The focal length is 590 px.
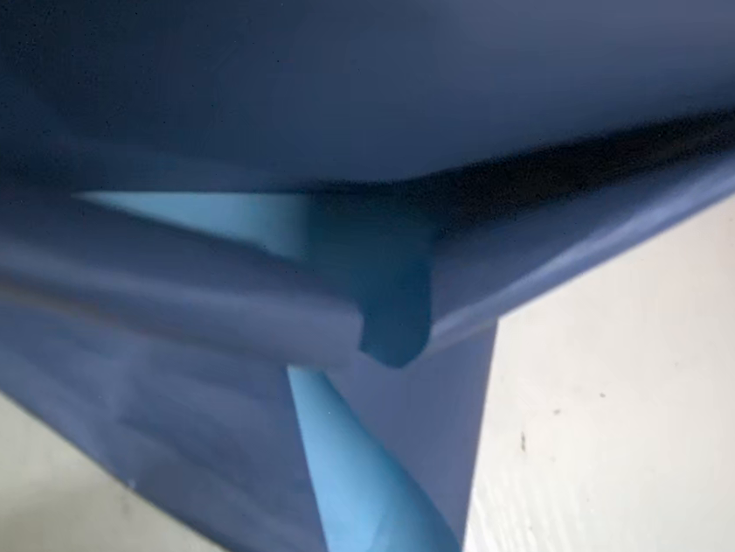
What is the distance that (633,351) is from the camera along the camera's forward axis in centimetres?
16.4

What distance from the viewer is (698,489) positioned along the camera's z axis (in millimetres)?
171

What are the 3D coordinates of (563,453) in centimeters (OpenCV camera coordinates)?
(4.7, 4.0, 13.9)

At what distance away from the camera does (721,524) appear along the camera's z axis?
0.174 m

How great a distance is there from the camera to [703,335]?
188 mm

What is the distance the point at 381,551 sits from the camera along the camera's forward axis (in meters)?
0.101

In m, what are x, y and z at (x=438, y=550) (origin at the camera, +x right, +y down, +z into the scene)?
(0.013, 0.049, 0.109)

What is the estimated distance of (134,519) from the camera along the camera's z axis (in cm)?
8.3

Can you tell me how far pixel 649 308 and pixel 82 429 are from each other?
155mm

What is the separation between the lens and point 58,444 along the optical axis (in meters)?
0.079

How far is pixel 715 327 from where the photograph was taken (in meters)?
0.194

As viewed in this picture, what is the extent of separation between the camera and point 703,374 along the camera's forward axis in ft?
0.604

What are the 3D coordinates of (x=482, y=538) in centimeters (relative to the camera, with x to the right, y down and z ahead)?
(2.4, 5.2, 12.0)
